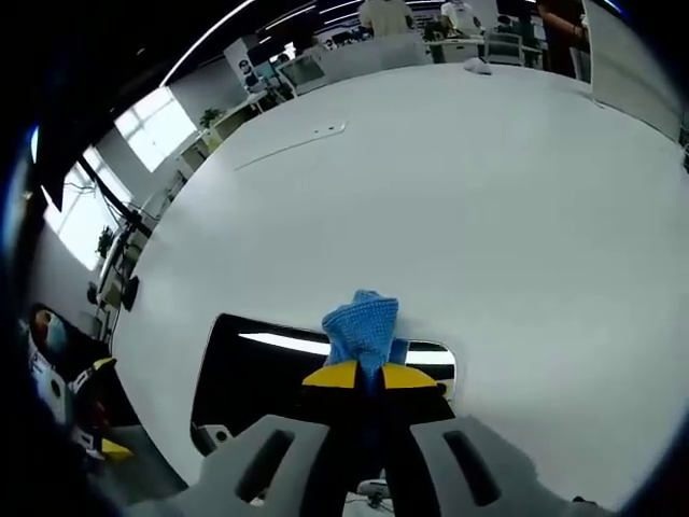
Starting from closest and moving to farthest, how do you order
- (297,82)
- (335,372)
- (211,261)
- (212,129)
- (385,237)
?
(335,372)
(385,237)
(211,261)
(297,82)
(212,129)

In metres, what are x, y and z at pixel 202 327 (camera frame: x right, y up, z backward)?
(-0.178, -0.076, -0.209)

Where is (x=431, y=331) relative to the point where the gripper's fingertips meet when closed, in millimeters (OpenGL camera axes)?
(37, 10, -11)

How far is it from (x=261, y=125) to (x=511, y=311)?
0.863m

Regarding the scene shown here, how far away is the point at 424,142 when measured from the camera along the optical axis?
254 millimetres

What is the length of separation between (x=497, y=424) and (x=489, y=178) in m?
0.213

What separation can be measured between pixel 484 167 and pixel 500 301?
0.150 m

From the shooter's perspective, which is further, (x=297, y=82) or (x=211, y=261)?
(x=297, y=82)

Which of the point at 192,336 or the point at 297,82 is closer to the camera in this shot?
the point at 192,336

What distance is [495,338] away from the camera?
0.120 m

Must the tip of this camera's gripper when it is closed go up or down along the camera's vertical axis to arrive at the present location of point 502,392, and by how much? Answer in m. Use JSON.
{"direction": "down", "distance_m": 0.024}

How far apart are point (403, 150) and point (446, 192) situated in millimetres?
99

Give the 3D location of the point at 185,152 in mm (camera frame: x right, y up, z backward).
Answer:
(-3548, 2267, -3253)

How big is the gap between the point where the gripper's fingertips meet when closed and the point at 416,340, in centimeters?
2.7

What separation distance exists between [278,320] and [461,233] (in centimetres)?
16.9

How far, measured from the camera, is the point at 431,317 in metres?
0.143

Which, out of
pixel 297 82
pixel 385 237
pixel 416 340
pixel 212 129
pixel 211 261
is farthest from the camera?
pixel 212 129

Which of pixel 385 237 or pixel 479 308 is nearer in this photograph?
pixel 479 308

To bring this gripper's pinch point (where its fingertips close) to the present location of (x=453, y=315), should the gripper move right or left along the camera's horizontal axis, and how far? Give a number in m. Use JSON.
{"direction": "right", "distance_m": 0.053}

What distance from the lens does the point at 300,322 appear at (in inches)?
6.83

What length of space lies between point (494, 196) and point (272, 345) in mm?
234

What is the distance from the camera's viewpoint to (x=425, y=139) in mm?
258

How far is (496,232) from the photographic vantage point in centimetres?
15.8

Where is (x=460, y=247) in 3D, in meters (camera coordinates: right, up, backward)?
(0.079, 0.012, -0.163)

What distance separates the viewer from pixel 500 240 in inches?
6.02

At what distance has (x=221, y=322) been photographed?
196mm

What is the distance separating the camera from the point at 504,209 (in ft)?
0.543
